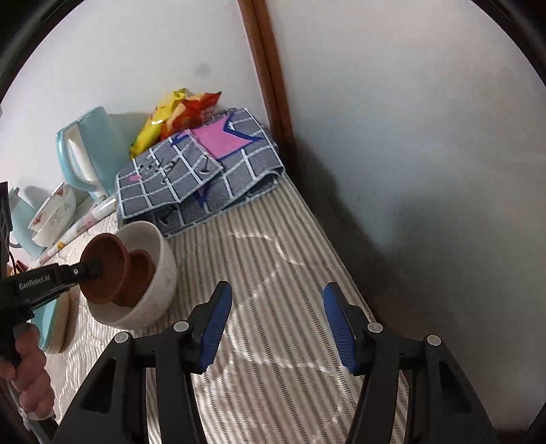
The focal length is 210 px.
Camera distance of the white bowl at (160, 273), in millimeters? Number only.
162
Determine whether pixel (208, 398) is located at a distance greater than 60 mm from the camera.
Yep.
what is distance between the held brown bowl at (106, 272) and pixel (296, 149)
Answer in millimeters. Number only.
529
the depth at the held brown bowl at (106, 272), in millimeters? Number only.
161
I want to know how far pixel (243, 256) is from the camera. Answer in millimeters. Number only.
225
